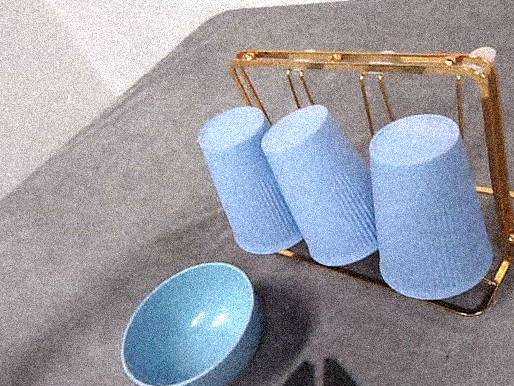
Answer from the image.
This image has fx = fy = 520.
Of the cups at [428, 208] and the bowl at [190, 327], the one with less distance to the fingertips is the cups.
